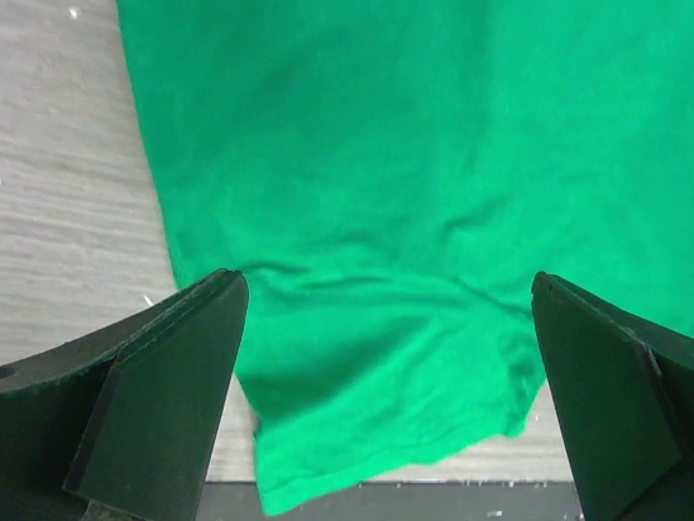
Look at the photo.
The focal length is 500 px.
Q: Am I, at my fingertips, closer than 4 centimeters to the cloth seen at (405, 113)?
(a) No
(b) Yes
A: (a) No
